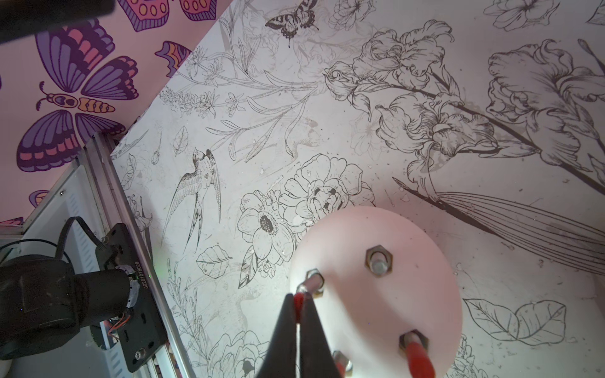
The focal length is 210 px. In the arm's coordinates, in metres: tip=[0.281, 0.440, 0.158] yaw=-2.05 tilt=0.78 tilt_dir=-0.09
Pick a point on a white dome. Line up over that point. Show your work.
White dome: at (409, 294)
Where the gripper would land: (315, 293)
Gap right in the image ≈ 0.048 m
Gap up in the image ≈ 0.003 m
Image right, in the arm's axes = (cos(yaw), sin(yaw)) = (cos(-2.05), sin(-2.05)) = (-0.461, -0.887)
Image up, in the arm's axes = (-sin(yaw), cos(yaw)) = (0.887, -0.461)
Move = gap right × image right + gap up × image up = 0.048 × (-0.461, -0.887) + 0.003 × (0.887, -0.461) = (-0.019, -0.044) m
Goal = tip + move = (0.281, 0.440) + (-0.019, -0.044) = (0.262, 0.396) m
Length of the move = √((-0.019)² + (-0.044)²) = 0.048 m
Already lined up (within 0.02 m)? 0.048 ≥ 0.02, so no
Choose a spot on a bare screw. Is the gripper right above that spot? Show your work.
Bare screw: at (313, 282)
Where the gripper would land: (315, 293)
Gap right in the image ≈ 0.000 m
Gap up in the image ≈ 0.006 m
Image right, in the arm's axes = (cos(yaw), sin(yaw)) = (cos(-2.05), sin(-2.05)) = (-0.461, -0.887)
Image up, in the arm's axes = (-sin(yaw), cos(yaw)) = (0.887, -0.461)
Move = gap right × image right + gap up × image up = 0.000 × (-0.461, -0.887) + 0.006 × (0.887, -0.461) = (0.005, -0.003) m
Goal = tip + move = (0.281, 0.440) + (0.005, -0.003) = (0.286, 0.437) m
Length of the move = √(0.005² + (-0.003)²) = 0.006 m
Lined up (within 0.02 m)? 0.006 < 0.02, so yes
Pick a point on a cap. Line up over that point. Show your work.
Cap: at (419, 358)
Where the gripper would land: (315, 293)
Gap right in the image ≈ 0.049 m
Gap up in the image ≈ -0.018 m
Image right, in the arm's axes = (cos(yaw), sin(yaw)) = (cos(-2.05), sin(-2.05)) = (-0.461, -0.887)
Image up, in the arm's axes = (-sin(yaw), cos(yaw)) = (0.887, -0.461)
Move = gap right × image right + gap up × image up = 0.049 × (-0.461, -0.887) + (-0.018) × (0.887, -0.461) = (-0.039, -0.035) m
Goal = tip + move = (0.281, 0.440) + (-0.039, -0.035) = (0.242, 0.405) m
Length of the move = √((-0.039)² + (-0.035)²) = 0.052 m
Already lined up (within 0.02 m)? 0.052 ≥ 0.02, so no
